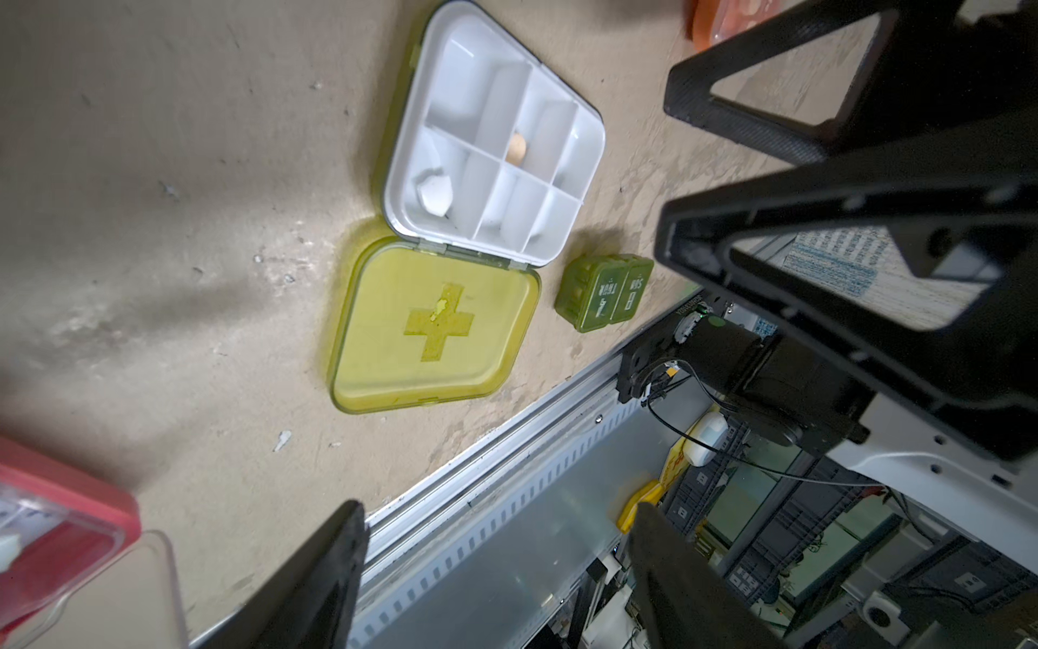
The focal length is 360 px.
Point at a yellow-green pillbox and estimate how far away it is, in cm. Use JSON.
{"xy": [483, 168], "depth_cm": 13.1}
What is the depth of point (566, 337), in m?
0.243
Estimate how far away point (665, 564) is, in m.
0.084
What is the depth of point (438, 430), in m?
0.197
